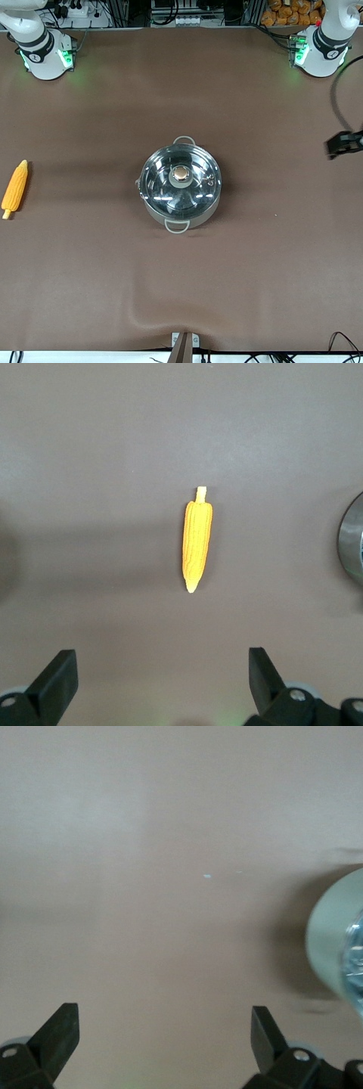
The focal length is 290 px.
Prompt: Is the separation between the pot at 325,938 and the tool tip below 20 cm? Yes or no?
Response: no

